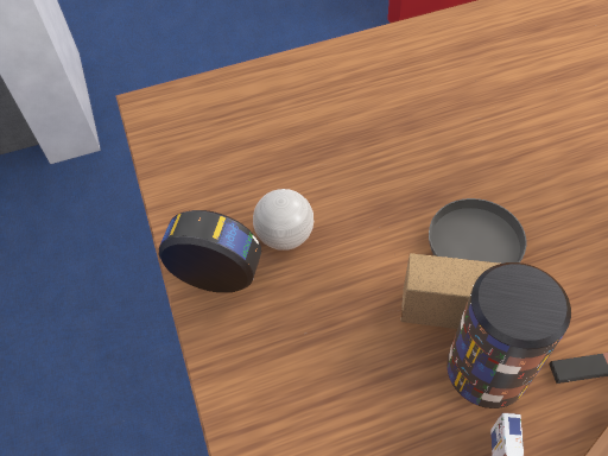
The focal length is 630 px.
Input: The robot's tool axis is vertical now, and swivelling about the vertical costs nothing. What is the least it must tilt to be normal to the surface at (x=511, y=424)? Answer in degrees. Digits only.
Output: 1
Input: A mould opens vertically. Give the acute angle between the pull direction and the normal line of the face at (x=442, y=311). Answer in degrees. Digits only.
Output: 90
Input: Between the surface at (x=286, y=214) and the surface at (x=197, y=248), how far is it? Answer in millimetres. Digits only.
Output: 89
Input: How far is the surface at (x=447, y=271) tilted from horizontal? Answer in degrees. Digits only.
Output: 0
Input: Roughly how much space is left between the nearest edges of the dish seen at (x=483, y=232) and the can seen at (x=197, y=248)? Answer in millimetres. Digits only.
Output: 156
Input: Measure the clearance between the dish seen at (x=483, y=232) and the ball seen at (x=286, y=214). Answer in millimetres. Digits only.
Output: 107
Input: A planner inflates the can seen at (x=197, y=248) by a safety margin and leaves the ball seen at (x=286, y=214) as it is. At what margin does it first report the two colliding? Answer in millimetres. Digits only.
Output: 14
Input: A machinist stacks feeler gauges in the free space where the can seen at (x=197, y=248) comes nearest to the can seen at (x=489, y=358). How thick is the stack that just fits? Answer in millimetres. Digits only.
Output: 174
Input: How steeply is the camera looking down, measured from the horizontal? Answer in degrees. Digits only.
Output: 55
